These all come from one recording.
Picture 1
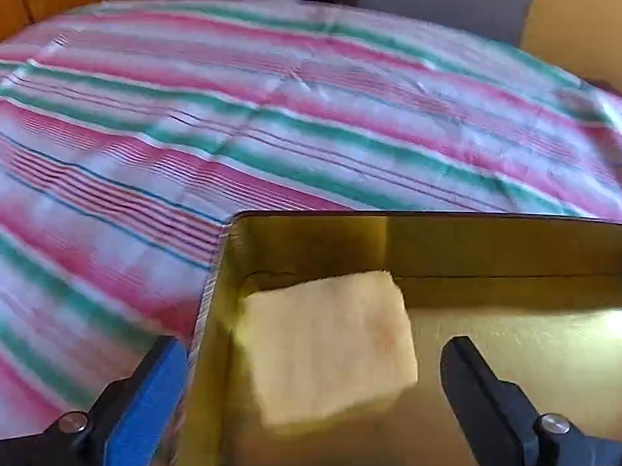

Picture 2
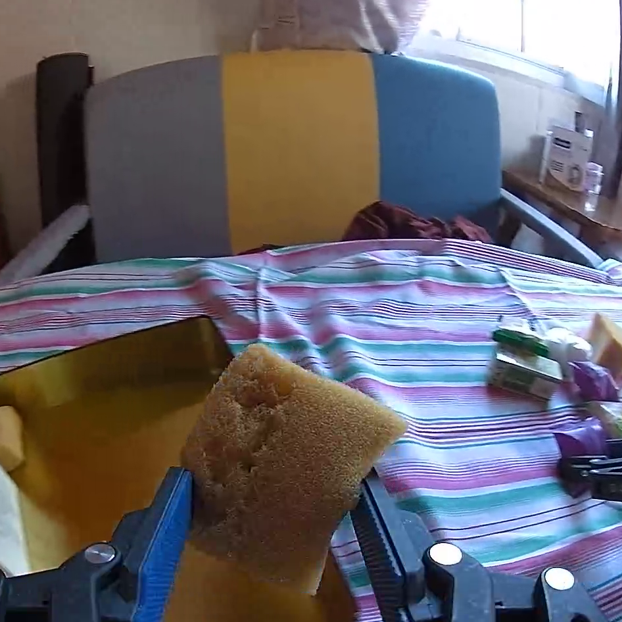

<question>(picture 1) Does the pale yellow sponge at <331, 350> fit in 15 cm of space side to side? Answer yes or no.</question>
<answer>Yes</answer>
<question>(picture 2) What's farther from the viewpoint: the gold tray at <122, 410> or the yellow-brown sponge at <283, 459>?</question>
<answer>The gold tray is more distant.</answer>
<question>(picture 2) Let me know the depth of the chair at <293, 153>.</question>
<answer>It's about 87.7 cm away.</answer>
